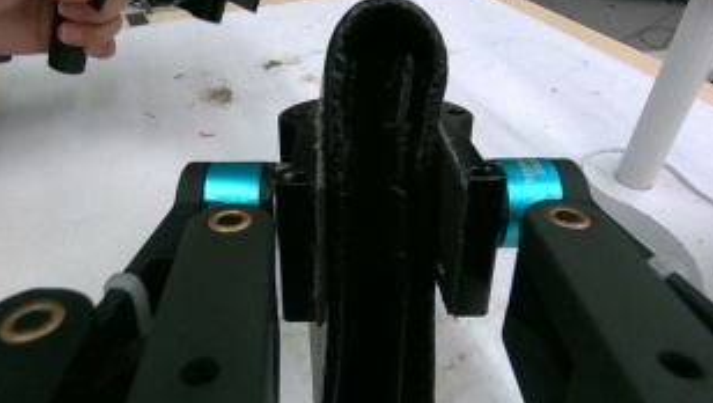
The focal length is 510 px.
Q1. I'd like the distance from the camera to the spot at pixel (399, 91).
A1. Around 82 mm.

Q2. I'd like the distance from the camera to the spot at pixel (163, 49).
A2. Around 448 mm.

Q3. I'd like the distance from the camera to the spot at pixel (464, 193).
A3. Around 81 mm.

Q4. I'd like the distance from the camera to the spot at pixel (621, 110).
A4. Around 380 mm.

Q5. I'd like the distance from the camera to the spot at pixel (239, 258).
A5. Around 66 mm.

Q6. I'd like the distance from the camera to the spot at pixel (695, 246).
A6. Around 256 mm.

